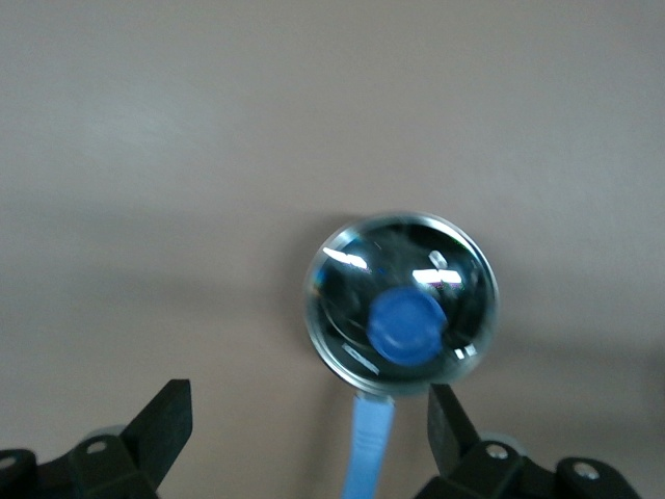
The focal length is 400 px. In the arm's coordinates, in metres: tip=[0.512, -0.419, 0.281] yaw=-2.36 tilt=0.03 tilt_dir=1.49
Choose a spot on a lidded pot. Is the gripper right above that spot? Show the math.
Lidded pot: pixel (343, 312)
Where the gripper would land: (329, 297)
Gap right in the image ≈ 0.013 m
Gap up in the image ≈ -0.016 m
Image right, in the arm's axes = (cos(yaw), sin(yaw)) = (cos(-2.36), sin(-2.36)) = (-0.710, -0.704)
Image up, in the arm's axes = (-sin(yaw), cos(yaw)) = (0.704, -0.710)
Move = gap right · image right + gap up · image up = 0.013 · (-0.710, -0.704) + (-0.016) · (0.704, -0.710) = (-0.020, 0.002) m
Goal = tip + move = (0.512, -0.419) + (-0.020, 0.002) = (0.492, -0.417) m
Length of the move = √((-0.020)² + 0.002²) = 0.02010 m
Lined up (within 0.02 m)? 0.02010 ≥ 0.02, so no
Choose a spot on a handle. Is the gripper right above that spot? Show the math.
Handle: pixel (370, 447)
Where the gripper would land: (329, 297)
Gap right in the image ≈ 0.036 m
Gap up in the image ≈ -0.144 m
Image right, in the arm's axes = (cos(yaw), sin(yaw)) = (cos(-2.36), sin(-2.36)) = (-0.710, -0.704)
Image up, in the arm's axes = (-sin(yaw), cos(yaw)) = (0.704, -0.710)
Move = gap right · image right + gap up · image up = 0.036 · (-0.710, -0.704) + (-0.144) · (0.704, -0.710) = (-0.127, 0.077) m
Goal = tip + move = (0.512, -0.419) + (-0.127, 0.077) = (0.385, -0.342) m
Length of the move = √((-0.127)² + 0.077²) = 0.149 m
Lined up (within 0.02 m)? 0.149 ≥ 0.02, so no
